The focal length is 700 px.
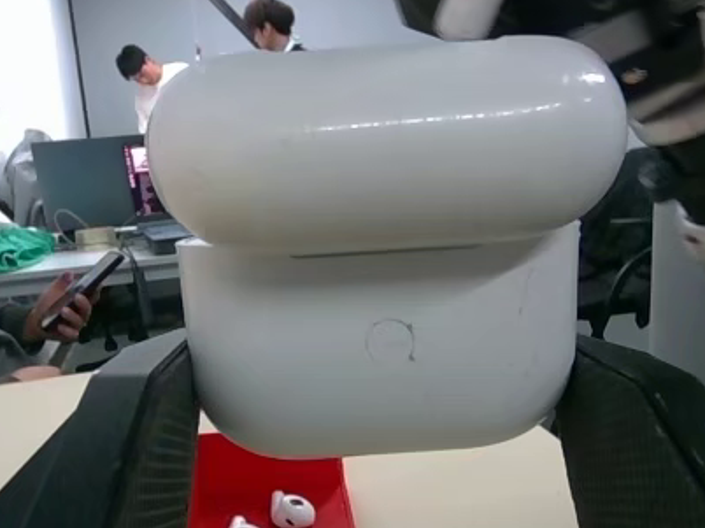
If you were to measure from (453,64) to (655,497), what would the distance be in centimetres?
5.0

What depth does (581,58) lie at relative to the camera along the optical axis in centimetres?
7.8

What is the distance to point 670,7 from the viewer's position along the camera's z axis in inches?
7.44

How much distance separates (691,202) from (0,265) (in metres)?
1.295

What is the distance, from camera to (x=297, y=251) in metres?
0.080

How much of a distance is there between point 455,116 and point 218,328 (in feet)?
0.127

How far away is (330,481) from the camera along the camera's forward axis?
0.346m

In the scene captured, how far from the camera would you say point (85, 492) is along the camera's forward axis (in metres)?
0.061

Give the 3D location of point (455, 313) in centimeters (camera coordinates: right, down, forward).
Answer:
(1.2, 0.6, 8.4)

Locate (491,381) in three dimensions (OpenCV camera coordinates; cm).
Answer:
(1.7, 1.5, 8.5)

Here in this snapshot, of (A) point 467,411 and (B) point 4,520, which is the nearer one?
(B) point 4,520

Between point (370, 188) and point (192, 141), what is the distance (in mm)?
20

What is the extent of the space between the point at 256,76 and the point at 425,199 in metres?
0.023

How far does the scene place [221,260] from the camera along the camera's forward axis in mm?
85

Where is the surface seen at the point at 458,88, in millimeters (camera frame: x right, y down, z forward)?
(11, -18, 75)

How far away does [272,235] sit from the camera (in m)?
0.077

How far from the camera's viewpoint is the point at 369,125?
0.240 ft

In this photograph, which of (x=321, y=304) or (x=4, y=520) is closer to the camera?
(x=4, y=520)

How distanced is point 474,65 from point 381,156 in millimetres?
15

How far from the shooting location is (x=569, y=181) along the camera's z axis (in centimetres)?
7.5
